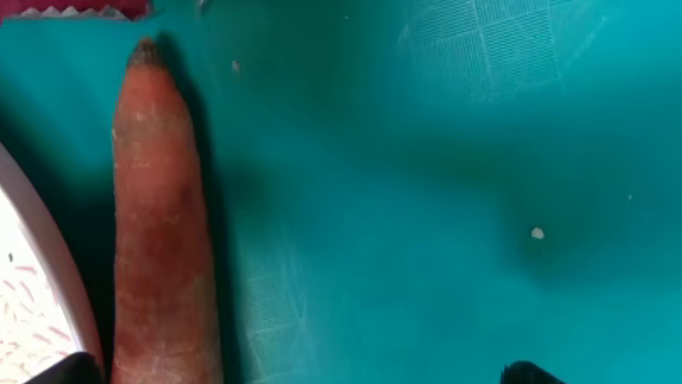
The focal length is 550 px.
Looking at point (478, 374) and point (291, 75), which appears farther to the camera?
point (478, 374)

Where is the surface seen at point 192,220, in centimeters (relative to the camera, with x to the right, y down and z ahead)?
(-2.9, 0.6, 10.4)

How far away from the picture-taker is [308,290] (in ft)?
0.409

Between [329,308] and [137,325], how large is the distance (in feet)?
0.140

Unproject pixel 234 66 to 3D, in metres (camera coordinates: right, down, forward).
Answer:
(-0.022, -0.025, 0.109)

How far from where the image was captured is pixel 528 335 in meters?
0.127

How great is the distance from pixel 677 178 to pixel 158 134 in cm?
10.3

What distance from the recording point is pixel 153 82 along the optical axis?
10.0 cm

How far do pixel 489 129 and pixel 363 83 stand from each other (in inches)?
1.07

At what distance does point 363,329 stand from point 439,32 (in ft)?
0.219

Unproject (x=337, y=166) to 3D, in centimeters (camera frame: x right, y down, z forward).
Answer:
(-0.1, -0.5, 11.6)

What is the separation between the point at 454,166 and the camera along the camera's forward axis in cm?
11.5

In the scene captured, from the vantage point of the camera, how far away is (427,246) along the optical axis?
0.396ft

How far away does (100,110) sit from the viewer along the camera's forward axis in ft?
0.368

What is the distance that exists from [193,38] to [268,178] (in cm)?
3.2

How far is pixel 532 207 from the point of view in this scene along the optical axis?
11.8 centimetres

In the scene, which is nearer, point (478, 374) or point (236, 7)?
point (236, 7)

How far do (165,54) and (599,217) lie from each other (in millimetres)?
96

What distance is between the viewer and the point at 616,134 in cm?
11.3

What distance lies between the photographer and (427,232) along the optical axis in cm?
12.0
